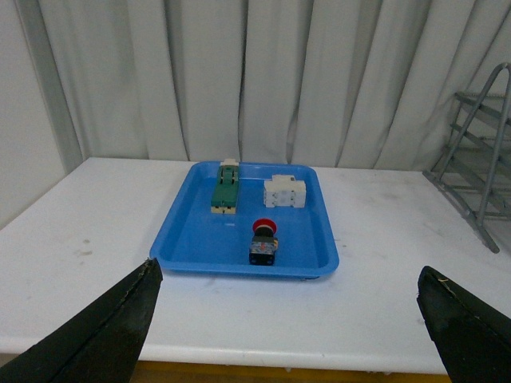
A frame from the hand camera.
How far in front of the end effector tip, along its axis, is the blue tray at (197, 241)? Answer: 0.331 m
Where does the blue tray sit laterally compared with the fingertips? Answer: 0.101 m left
